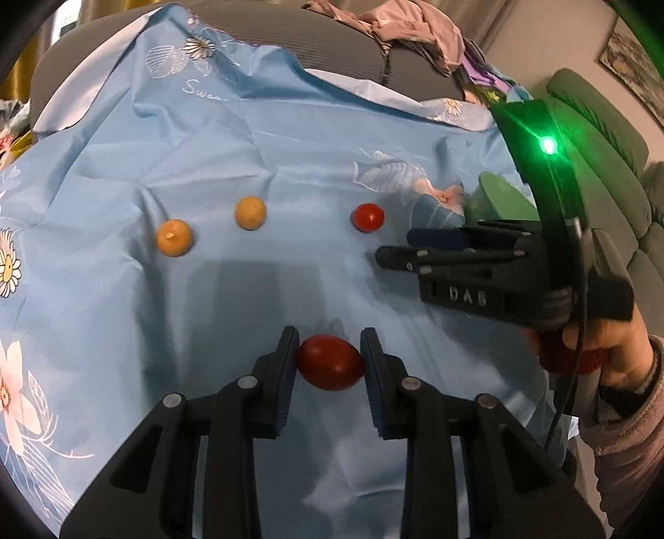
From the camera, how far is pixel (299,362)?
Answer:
10.6 cm
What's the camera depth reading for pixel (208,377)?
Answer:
12.4 cm
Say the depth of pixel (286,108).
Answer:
34.8 cm
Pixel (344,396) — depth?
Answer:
14.4 cm
